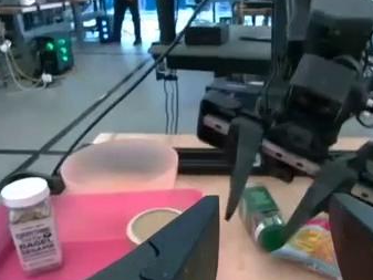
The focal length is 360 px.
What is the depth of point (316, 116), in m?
0.299
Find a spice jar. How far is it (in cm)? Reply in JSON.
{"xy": [31, 227], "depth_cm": 39.2}
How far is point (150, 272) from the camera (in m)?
0.061
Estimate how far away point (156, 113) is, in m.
3.223
